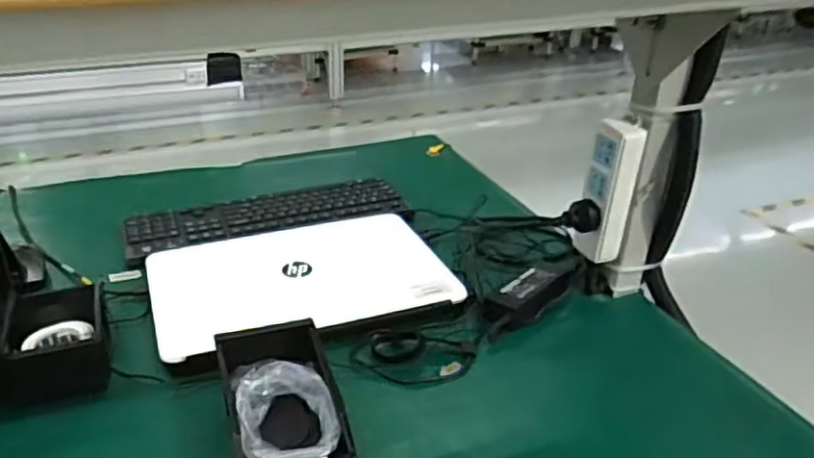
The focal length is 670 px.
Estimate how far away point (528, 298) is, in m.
0.811
